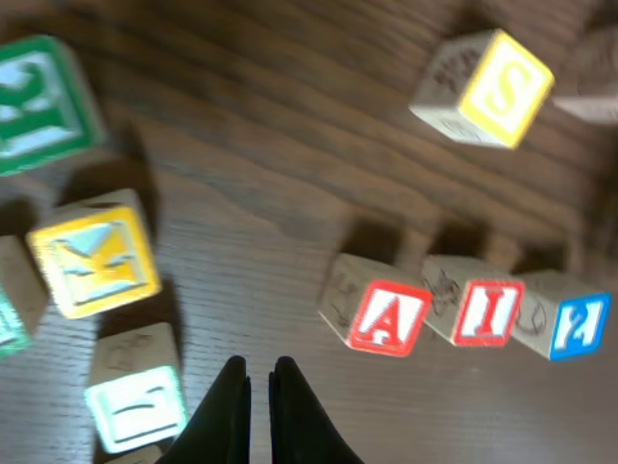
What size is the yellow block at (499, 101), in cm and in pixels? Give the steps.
Actual span ≈ 2.9 cm
Endpoints: (484, 130), (527, 52)
Span in pixels = √((527 - 484)² + (130 - 52)²) = 89 px
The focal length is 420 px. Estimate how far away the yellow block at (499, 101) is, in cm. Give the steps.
Depth = focal length × actual span / span in pixels = 420 × 2.9 / 89 = 13.7 cm
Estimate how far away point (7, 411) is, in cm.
16.3
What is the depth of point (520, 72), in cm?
14.4
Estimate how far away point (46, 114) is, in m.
0.11
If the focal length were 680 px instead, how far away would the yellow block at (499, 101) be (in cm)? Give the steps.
Depth = focal length × actual span / span in pixels = 680 × 2.9 / 89 = 22.2 cm
